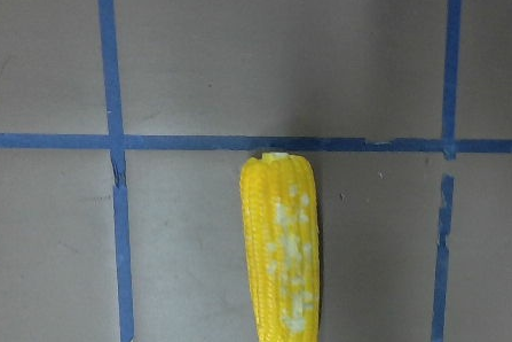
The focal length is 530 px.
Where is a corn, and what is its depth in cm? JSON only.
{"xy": [276, 183], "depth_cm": 34.0}
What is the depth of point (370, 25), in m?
0.369
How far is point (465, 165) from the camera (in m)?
0.396
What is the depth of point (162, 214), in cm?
38.2
